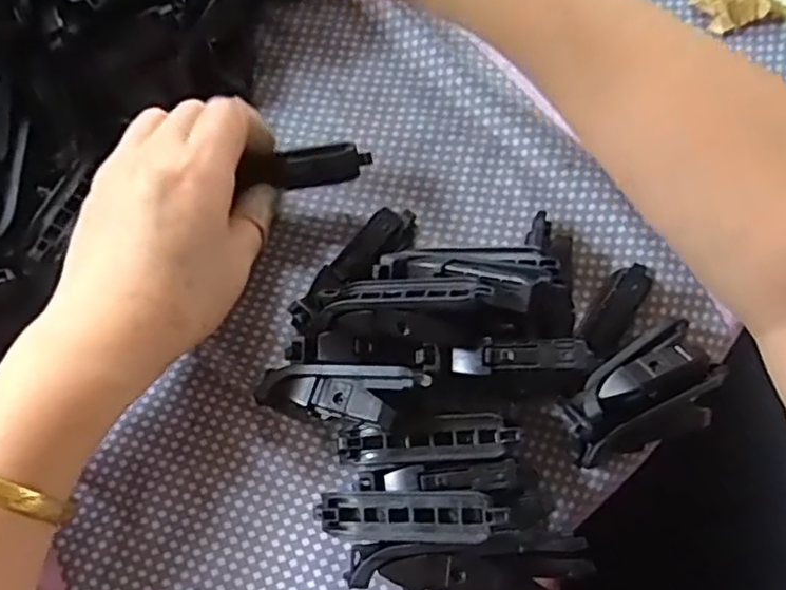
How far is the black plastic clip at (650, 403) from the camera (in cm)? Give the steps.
Endpoints: (566, 421), (719, 366)
Real size ~ 6.7 cm
Apparent size = sqrt((719 - 566)**2 + (421 - 366)**2) = 163 px
Focal length ~ 670 px
Depth = focal length * real size / apparent size = 670 * 6.7 / 163 = 27.5 cm
